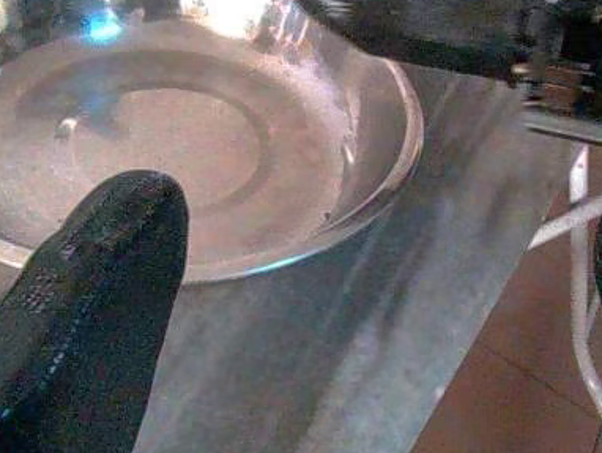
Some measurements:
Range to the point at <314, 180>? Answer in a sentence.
The range from the camera to the point at <314, 180> is 0.207m.
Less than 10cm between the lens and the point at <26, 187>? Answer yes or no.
no
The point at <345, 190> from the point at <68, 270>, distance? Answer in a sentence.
As the crow flies, the point at <345, 190> to the point at <68, 270> is 0.139m.
